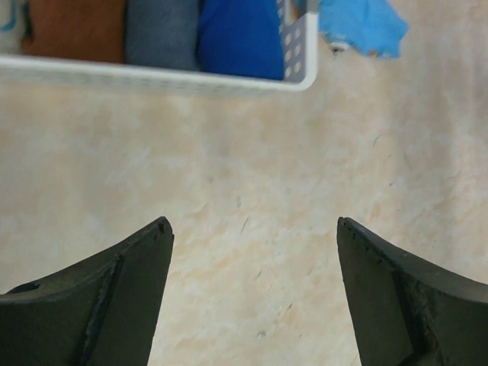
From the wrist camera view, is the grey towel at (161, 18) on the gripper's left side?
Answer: Yes
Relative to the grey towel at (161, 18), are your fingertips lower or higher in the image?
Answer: Lower
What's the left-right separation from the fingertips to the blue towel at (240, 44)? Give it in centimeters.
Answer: 1.1 centimeters left
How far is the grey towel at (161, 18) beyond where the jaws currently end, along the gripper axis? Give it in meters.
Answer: 0.176 meters
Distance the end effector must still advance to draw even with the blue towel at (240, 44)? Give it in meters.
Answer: 0.178 meters
